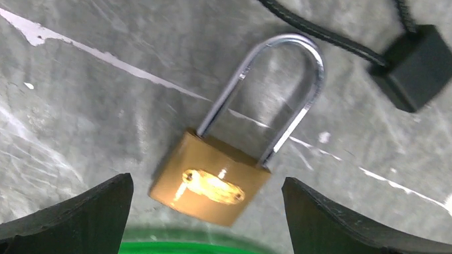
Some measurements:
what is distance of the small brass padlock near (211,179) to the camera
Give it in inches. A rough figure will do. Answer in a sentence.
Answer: From the viewpoint of this photo, the small brass padlock near (211,179) is 6 inches away.
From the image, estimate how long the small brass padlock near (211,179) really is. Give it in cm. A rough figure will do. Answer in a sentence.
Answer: The length of the small brass padlock near (211,179) is about 11 centimeters.
